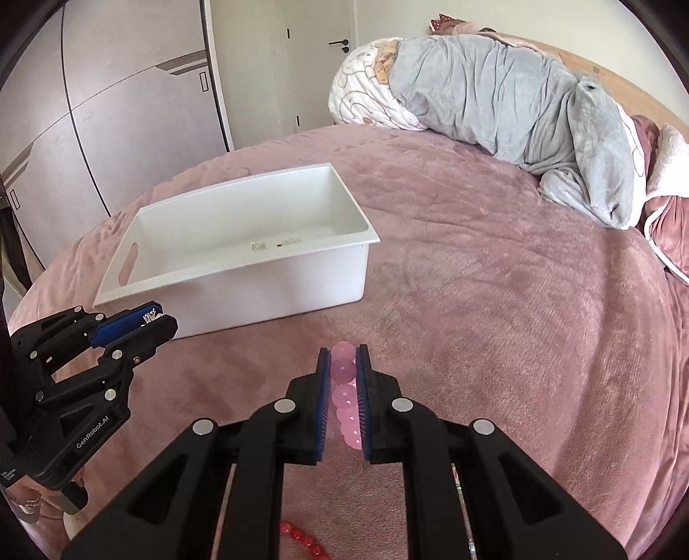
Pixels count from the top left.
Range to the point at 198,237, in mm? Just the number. 344
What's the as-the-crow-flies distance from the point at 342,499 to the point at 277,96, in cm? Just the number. 273.3
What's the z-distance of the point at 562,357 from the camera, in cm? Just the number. 19.6
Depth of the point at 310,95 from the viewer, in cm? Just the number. 189.8
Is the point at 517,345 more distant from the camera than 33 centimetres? no
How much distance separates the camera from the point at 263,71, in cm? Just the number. 170.4
